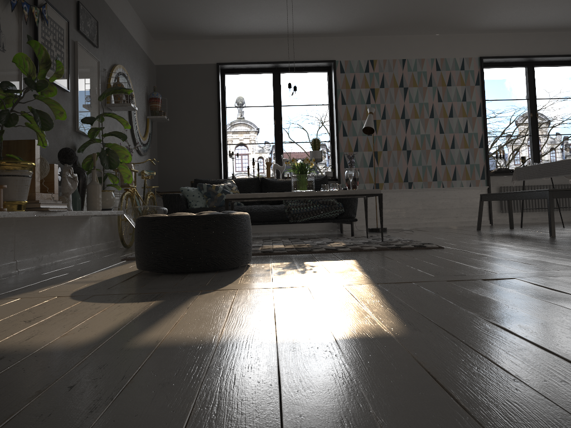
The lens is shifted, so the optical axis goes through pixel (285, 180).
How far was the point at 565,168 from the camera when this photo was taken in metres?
5.38

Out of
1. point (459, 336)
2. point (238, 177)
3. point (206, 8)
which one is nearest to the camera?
point (459, 336)

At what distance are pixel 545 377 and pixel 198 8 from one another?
625 centimetres

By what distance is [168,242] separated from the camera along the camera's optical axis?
9.18 ft

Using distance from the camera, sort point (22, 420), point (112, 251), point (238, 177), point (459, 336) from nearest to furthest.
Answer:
1. point (22, 420)
2. point (459, 336)
3. point (112, 251)
4. point (238, 177)

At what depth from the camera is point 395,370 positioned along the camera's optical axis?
105cm

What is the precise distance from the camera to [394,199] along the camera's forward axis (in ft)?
24.7

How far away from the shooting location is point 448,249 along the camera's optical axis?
3751mm

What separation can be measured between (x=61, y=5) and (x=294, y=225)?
470 centimetres

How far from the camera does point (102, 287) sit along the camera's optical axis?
2.42 m

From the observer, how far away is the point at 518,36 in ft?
25.5

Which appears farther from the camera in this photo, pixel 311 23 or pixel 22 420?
pixel 311 23

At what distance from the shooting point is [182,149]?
7473mm

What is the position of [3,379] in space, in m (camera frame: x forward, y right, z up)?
(1.08, -0.62, -0.43)

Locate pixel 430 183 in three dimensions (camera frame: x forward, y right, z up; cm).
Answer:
(758, 223, -5)

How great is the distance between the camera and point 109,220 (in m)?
5.14

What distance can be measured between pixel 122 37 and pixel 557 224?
6.30 meters

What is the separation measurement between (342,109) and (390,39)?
1.35 m

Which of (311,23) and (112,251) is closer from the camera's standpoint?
(112,251)

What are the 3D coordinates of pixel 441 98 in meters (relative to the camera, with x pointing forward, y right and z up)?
(7.67, 2.42, 1.27)

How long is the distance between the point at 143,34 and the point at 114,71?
172cm

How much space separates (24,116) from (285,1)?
166 inches

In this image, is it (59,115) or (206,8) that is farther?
(206,8)
